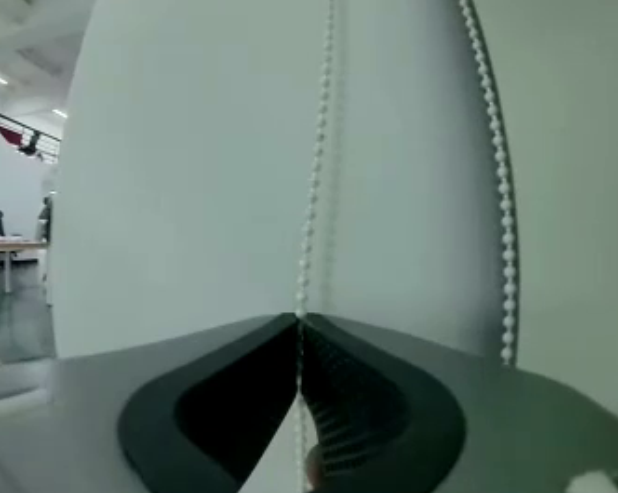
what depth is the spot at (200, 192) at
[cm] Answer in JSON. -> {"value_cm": 12.2}
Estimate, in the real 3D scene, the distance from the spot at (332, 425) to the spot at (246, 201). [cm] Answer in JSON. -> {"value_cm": 9.3}
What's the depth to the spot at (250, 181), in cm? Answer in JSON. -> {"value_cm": 12.0}
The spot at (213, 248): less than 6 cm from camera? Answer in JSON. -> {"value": false}
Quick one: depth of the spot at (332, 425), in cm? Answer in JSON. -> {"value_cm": 9.2}
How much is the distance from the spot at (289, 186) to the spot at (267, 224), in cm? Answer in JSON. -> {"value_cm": 1.9}
